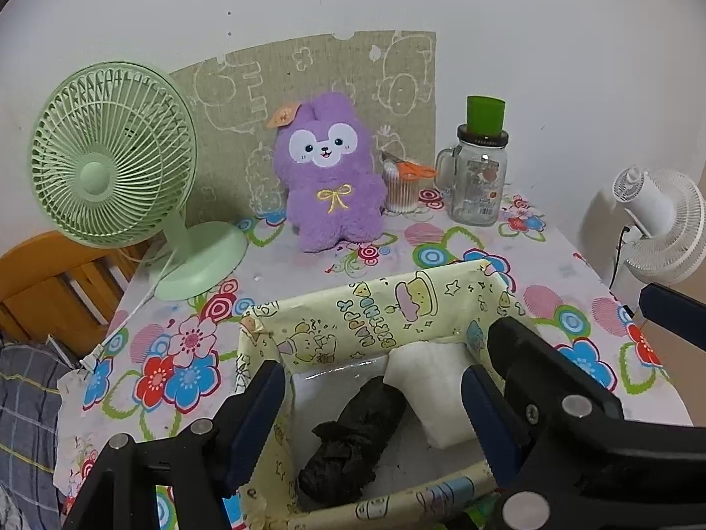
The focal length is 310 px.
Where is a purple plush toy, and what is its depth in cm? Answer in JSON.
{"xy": [321, 159], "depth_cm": 36.7}
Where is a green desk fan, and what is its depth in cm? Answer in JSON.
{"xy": [126, 164], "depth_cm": 20.4}
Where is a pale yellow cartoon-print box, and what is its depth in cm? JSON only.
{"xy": [455, 302], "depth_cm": 24.9}
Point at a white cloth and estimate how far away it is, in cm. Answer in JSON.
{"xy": [427, 369], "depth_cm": 22.4}
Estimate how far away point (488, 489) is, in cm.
12.1
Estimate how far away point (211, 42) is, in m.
0.295
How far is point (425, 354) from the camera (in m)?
0.235
